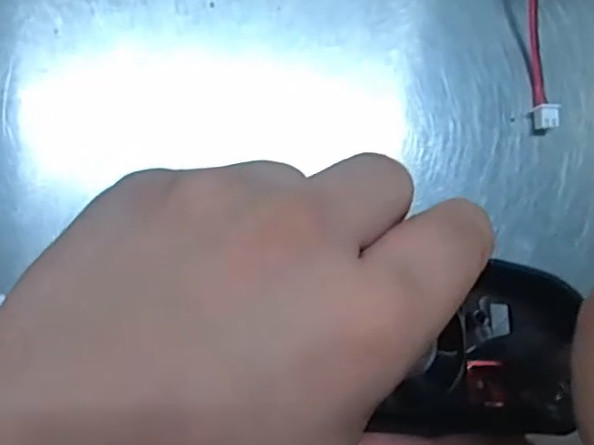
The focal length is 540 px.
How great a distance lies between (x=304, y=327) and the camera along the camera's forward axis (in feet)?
0.33

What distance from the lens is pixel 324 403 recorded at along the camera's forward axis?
0.10 meters

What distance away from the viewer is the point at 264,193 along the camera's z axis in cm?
12.2

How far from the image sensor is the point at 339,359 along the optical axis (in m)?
0.10

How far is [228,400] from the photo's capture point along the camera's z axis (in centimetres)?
9.7

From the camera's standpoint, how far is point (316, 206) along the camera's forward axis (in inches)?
5.04

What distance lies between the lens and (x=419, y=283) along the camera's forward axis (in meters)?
0.12

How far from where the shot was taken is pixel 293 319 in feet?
0.33
